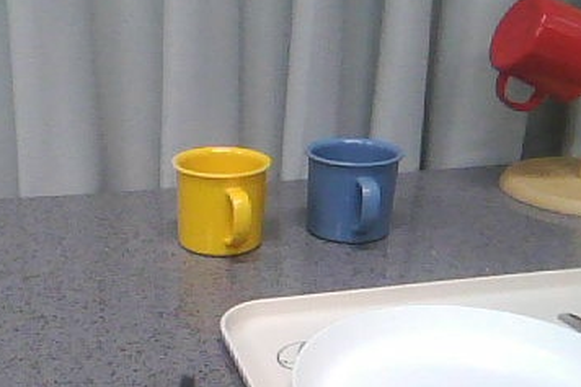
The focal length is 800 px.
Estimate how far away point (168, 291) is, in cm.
57.2
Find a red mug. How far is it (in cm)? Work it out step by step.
Pixel: (552, 44)
Edge pixels: (529, 111), (567, 4)
Span in the image = sqrt((567 - 529)^2 + (111 - 4)^2) = 114 px
Physical span: about 9.4 cm
Depth = focal length * physical span / span in the image = 800 * 9.4 / 114 = 66.0 cm
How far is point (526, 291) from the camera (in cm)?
55.5
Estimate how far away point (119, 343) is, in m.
0.503
